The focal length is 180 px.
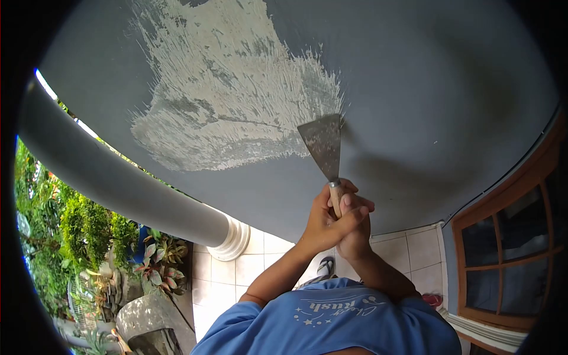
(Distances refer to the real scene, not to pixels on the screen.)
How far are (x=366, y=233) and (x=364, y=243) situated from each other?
1.7 cm

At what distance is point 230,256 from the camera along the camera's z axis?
148.5 centimetres

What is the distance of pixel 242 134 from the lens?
255 millimetres

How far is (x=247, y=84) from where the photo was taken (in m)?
0.177

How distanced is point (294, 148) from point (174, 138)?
203mm

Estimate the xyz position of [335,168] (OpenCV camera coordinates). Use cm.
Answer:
(6.0, -1.8, 25.1)

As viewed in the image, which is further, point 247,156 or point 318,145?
point 247,156

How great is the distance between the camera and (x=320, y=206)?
10.71 inches

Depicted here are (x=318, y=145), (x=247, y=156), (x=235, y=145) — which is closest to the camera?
(x=318, y=145)

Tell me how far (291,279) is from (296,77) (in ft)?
1.096

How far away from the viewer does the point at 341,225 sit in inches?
9.33

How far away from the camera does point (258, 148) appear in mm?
289

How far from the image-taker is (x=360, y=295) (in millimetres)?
265

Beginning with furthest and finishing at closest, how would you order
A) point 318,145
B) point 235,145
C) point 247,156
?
point 247,156 → point 235,145 → point 318,145

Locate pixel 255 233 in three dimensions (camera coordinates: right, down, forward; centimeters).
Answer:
(-32.9, 46.1, 155.0)

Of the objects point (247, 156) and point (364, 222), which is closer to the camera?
point (364, 222)

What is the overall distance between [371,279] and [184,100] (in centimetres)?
41.7

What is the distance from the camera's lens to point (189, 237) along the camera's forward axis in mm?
1344

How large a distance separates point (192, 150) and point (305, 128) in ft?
0.656

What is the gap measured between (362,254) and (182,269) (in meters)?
1.999

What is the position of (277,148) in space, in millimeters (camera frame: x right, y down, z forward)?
(-24, -53, 291)

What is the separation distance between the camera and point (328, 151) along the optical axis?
23.9 cm
